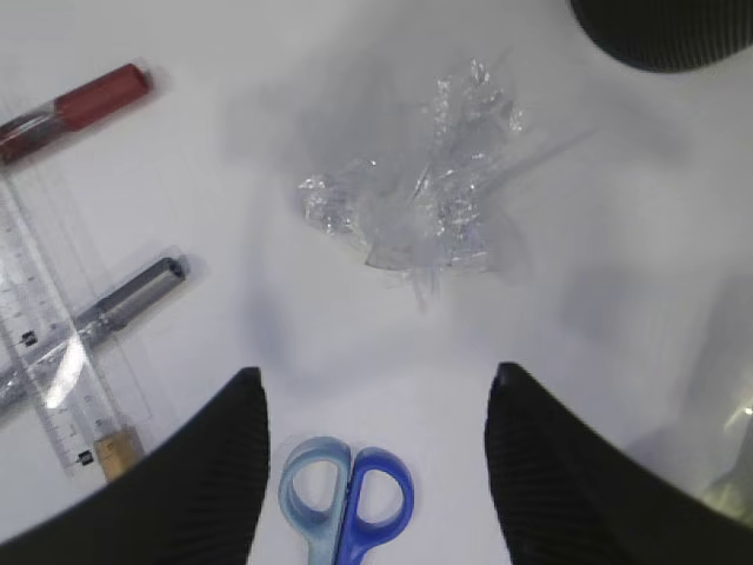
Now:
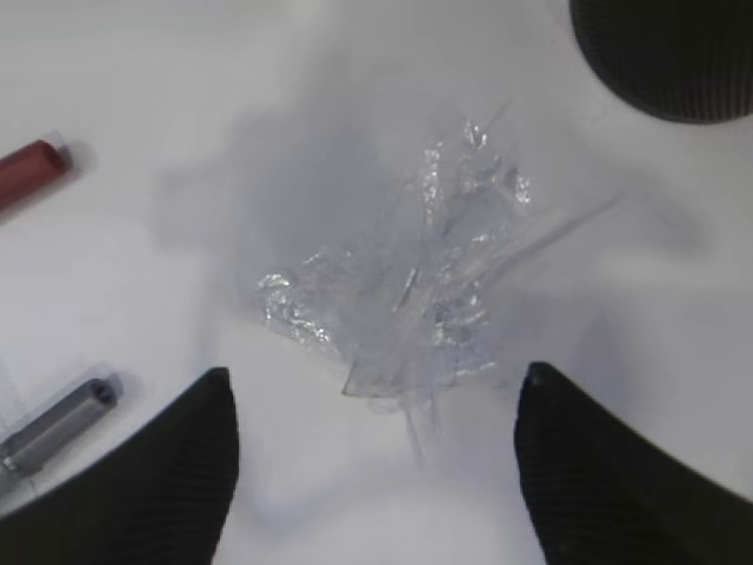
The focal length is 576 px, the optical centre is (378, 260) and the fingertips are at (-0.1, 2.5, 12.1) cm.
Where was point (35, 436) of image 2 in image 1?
[123, 297]
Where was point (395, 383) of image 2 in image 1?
[406, 256]
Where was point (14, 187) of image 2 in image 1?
[109, 101]
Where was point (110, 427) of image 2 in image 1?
[177, 299]
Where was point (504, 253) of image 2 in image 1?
[498, 168]
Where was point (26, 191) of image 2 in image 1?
[118, 105]
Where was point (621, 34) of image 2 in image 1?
out of view
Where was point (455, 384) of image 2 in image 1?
[452, 266]
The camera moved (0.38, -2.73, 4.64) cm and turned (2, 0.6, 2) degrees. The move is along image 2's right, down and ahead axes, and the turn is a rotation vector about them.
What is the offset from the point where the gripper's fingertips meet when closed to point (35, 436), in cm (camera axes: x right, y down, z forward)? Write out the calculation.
Match in image 1: (123, 297)
Lens distortion: small
Without the rotation = (123, 297) rotated by (-2, -0.6, -2) degrees = (117, 327)
Disparity in y = 327 - 436 = -109 px
Pixels from centre = 327 - 260 = 67 px
Depth = (focal length * move down - pixels from centre * move ahead) / disparity = (576 * (-2.73) - 67 * 4.64) / (-109) = (-1572.48 - 310.88) / (-109) = -1883.36 / (-109) = 17.3 cm
Right of the camera ≈ -10.2 cm
Down from the camera ≈ 5.2 cm
Offset = (right, down, depth) - fingertips = (-10.2, 5.2, 17.3) - (-0.1, 2.5, 12.1) = (-10.1, 2.7, 5.2) cm
Would closing now pinch that exact spot? no
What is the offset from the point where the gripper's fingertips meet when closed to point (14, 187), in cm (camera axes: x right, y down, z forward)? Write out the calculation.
Match in image 1: (109, 101)
Lens distortion: small
Without the rotation = (109, 101) rotated by (-2, -0.6, -2) degrees = (99, 131)
Disparity in x = 99 - 14 = 85 px
Pixels from centre = 99 - 378 = -279 px
Depth = (focal length * move right - pixels from centre * move ahead) / disparity = (576 * 0.38 - (-279) * 4.64) / 85 = (218.88 - (-1294.56)) / 85 = 1513.44 / 85 = 17.8 cm
Right of the camera ≈ -11.1 cm
Down from the camera ≈ -2.2 cm
Offset = (right, down, depth) - fingertips = (-11.1, -2.2, 17.8) - (-0.1, 2.5, 12.1) = (-11.0, -4.7, 5.7) cm
Would closing now pinch that exact spot? no
